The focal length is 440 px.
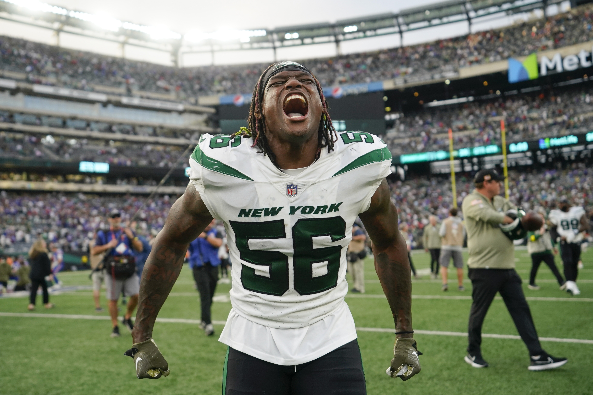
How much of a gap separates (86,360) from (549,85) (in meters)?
40.9

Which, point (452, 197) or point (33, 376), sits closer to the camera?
point (33, 376)

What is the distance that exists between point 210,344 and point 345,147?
508 cm

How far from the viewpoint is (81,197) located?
118 ft

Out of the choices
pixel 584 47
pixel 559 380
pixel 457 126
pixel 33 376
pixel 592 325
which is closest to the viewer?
pixel 559 380

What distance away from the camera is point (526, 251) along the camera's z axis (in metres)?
19.6

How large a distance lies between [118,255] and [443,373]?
5299 millimetres

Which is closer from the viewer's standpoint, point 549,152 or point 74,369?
point 74,369

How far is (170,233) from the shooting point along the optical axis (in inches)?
81.7

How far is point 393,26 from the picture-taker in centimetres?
4388

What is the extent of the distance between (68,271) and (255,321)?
24.5 m

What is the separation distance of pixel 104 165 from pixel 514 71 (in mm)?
34977

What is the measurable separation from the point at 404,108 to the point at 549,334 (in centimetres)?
4114

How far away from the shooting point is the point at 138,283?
7.43 metres

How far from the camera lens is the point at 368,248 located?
23688 millimetres

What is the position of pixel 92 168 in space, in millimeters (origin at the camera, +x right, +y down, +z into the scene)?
(-17194, -2460, 37000)

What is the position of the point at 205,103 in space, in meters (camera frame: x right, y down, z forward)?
(-9.66, -9.92, 46.47)

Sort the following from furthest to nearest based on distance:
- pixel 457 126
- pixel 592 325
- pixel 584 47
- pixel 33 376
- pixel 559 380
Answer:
1. pixel 457 126
2. pixel 584 47
3. pixel 592 325
4. pixel 33 376
5. pixel 559 380

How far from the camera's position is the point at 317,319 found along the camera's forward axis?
193cm

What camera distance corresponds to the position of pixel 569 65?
33.2 meters

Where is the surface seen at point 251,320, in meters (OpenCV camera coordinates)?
(-0.20, 0.54, 1.93)

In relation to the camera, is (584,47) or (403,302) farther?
(584,47)

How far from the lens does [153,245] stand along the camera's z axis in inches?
84.2
